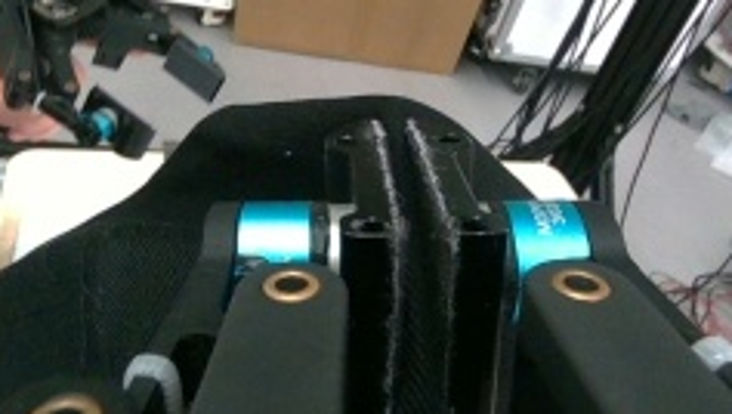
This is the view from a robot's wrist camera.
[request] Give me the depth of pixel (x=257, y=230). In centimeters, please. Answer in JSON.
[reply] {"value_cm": 8.5}
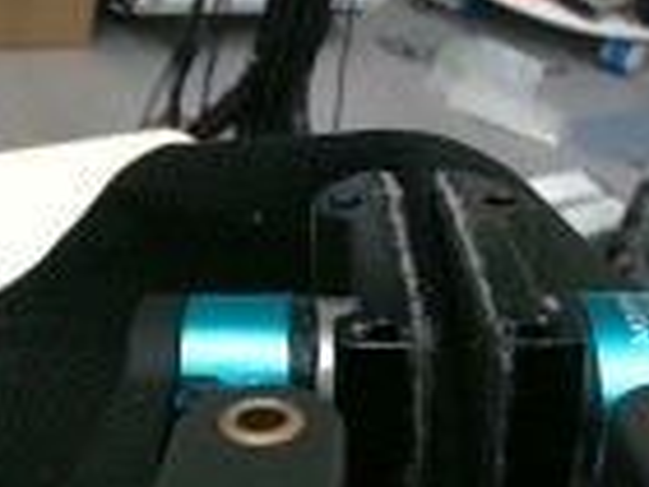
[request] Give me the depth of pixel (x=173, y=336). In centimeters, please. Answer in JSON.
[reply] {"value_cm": 8.5}
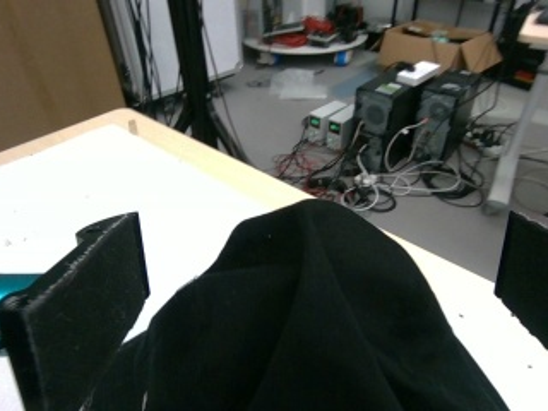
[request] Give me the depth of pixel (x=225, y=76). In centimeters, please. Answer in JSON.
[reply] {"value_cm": 235.9}
